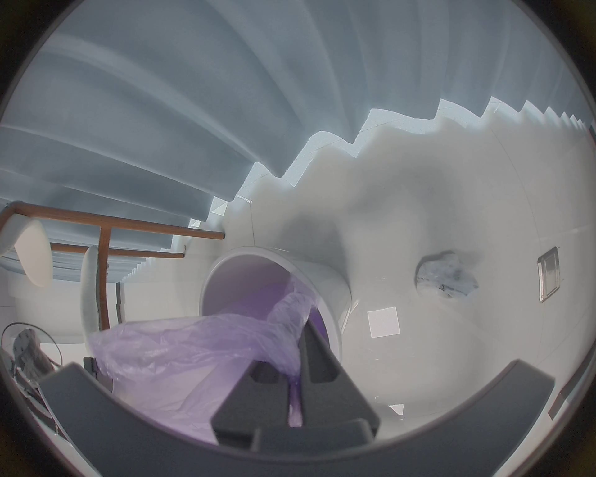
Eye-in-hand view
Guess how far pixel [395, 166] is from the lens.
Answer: ~0.329 m
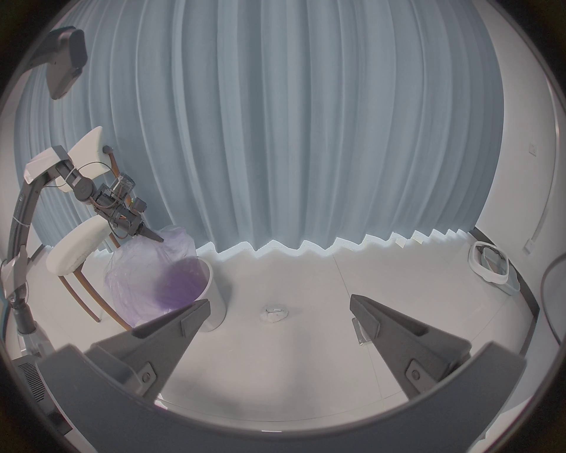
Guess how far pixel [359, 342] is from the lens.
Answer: ~0.433 m
